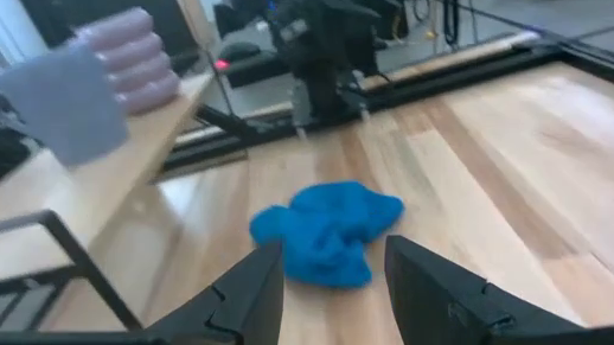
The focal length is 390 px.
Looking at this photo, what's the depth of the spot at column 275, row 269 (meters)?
0.083
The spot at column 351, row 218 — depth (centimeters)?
35.2
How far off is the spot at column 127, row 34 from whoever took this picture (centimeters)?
42.6
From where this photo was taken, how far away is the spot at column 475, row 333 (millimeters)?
61
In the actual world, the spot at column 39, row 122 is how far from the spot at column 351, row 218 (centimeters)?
29.6
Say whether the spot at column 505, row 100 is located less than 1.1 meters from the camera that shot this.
yes
